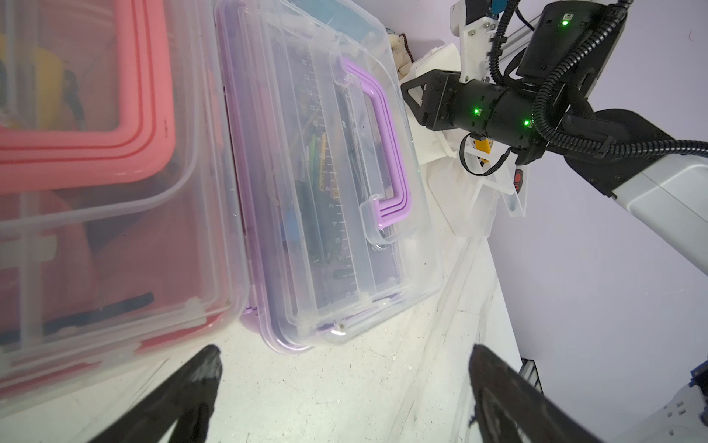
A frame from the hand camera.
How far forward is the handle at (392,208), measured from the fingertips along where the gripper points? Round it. Roughly 11 centimeters.
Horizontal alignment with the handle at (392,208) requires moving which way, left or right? Right.
